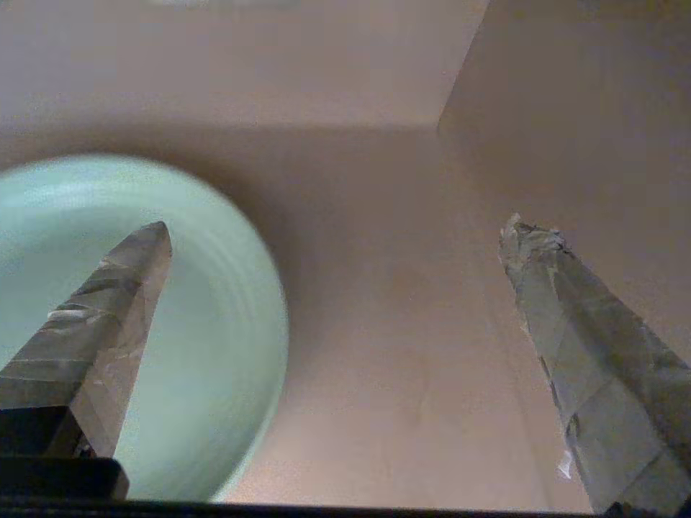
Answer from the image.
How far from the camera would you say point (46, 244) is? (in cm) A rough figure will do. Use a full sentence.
The camera is separated from point (46, 244) by 24 cm.
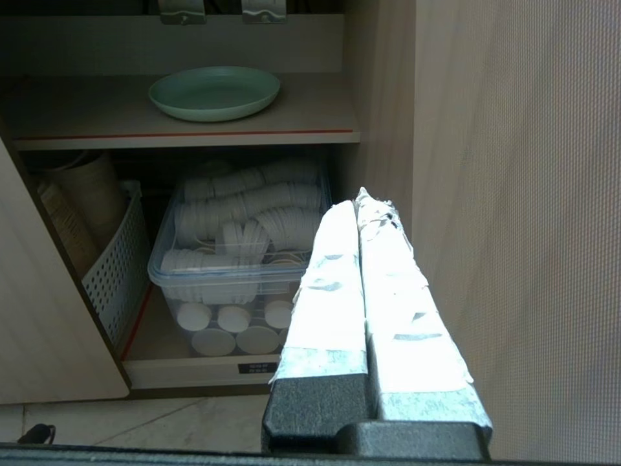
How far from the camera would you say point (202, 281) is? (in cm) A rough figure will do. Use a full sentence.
The camera is separated from point (202, 281) by 65 cm.
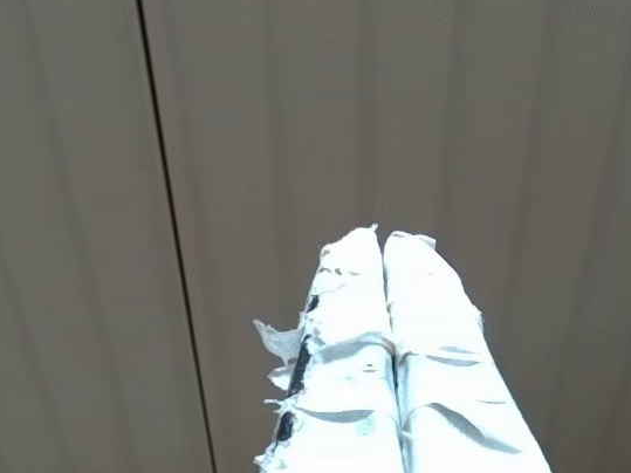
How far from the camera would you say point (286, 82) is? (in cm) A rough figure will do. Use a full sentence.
The camera is separated from point (286, 82) by 37 cm.
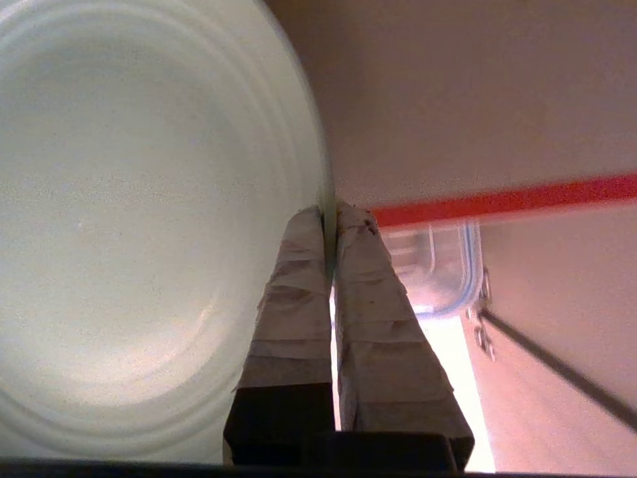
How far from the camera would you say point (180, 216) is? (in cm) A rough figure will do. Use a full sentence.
The camera is separated from point (180, 216) by 18 cm.
